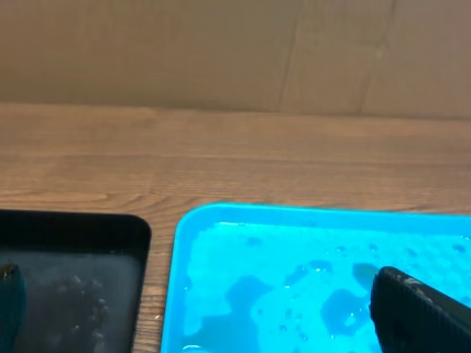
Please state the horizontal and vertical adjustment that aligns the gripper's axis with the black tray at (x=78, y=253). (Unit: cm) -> Left: 10.6 cm; down: 14.4 cm.
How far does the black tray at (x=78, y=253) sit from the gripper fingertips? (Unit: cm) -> Approximately 25.1 cm.
